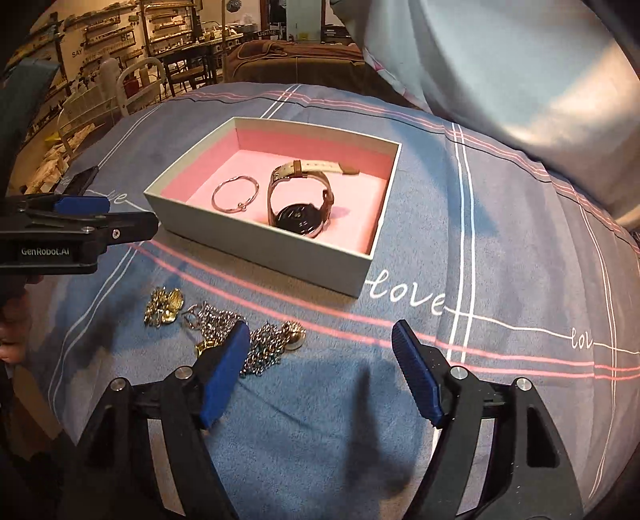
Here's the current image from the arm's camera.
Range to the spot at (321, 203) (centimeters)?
23.0 cm

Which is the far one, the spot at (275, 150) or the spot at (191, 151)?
The spot at (275, 150)

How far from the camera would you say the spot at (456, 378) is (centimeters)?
6.8 cm

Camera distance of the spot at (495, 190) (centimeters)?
26.0 cm

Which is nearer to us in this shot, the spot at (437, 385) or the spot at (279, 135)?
The spot at (437, 385)

